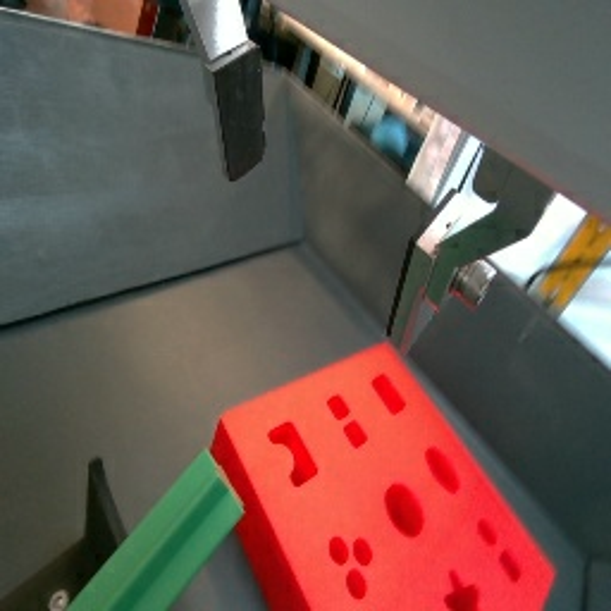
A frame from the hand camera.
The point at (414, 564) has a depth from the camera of 28.5 centimeters.
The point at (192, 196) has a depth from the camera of 46.2 centimeters.
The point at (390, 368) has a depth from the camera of 42.0 centimeters.
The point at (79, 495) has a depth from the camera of 26.9 centimeters.
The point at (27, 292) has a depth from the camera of 33.0 centimeters.
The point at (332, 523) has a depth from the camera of 27.9 centimeters.
